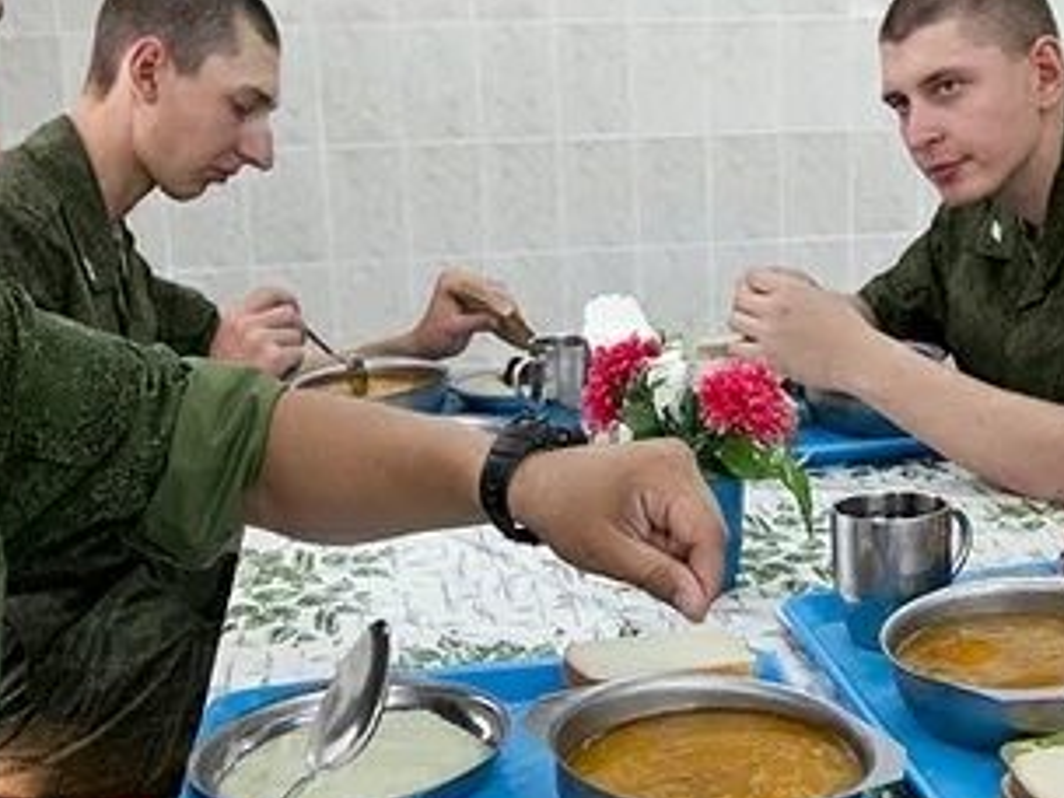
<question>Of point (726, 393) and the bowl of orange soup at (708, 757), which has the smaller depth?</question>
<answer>bowl of orange soup at (708, 757)</answer>
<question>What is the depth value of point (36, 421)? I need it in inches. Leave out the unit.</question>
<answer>42.4</answer>
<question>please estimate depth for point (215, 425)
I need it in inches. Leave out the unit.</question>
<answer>45.0</answer>
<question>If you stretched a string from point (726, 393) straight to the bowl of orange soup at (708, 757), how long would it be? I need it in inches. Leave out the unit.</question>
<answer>11.4</answer>
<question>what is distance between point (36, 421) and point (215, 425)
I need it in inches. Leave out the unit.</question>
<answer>4.3</answer>
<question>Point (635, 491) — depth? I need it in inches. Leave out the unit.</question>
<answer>44.3</answer>
